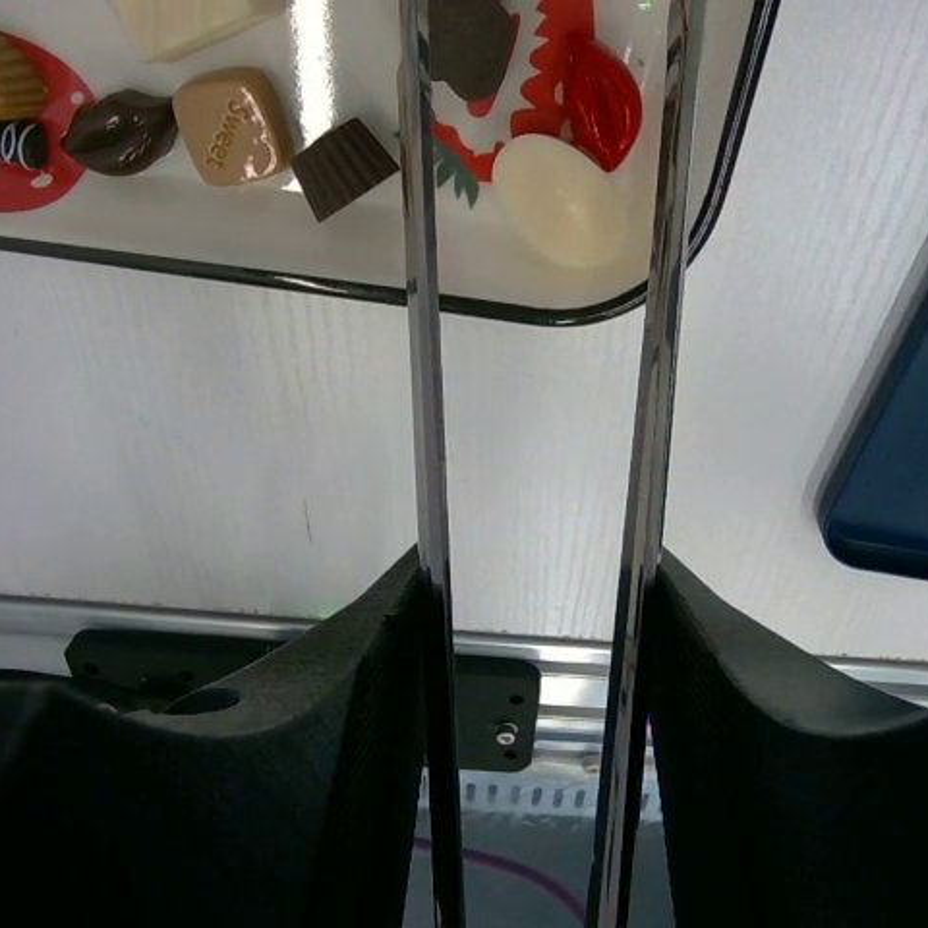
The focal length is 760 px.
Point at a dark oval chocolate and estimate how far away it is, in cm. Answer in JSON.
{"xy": [120, 134], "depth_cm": 19.2}
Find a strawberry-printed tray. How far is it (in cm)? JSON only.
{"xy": [327, 53], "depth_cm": 19.0}
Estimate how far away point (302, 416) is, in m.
0.256
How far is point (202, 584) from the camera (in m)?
0.303
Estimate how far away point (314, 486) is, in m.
0.274
